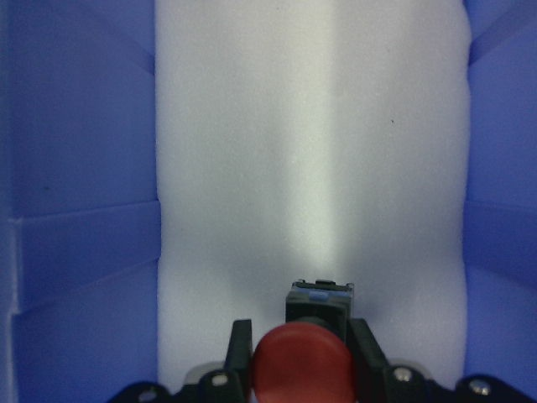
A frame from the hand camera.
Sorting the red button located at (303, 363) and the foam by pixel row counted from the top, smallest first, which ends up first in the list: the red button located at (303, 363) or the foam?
the foam

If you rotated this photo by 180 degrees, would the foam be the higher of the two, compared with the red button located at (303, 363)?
no

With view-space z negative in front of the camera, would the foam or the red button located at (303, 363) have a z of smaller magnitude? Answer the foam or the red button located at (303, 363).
the red button

